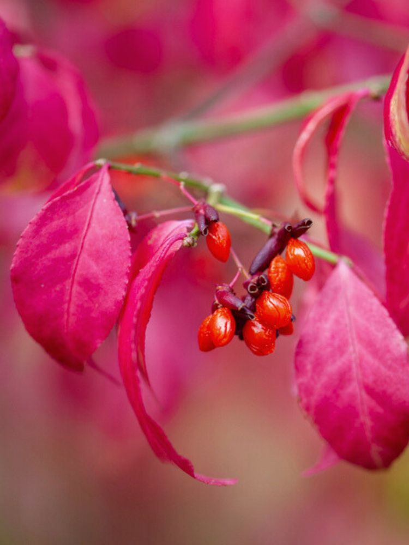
From where the picture was taken, the orange-red fruit seen at (280, 277) is about 159 mm away.
The Euclidean distance from the orange-red fruit seen at (280, 277) to the cluster of red berry seen at (260, 294) measures 5 mm.
As far as I can tell, the cluster of red berry is 157 mm from the camera.
